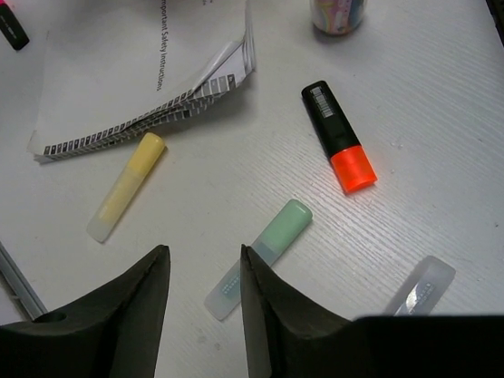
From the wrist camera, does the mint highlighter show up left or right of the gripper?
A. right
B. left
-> A.
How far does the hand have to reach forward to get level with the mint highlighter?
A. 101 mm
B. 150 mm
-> A.
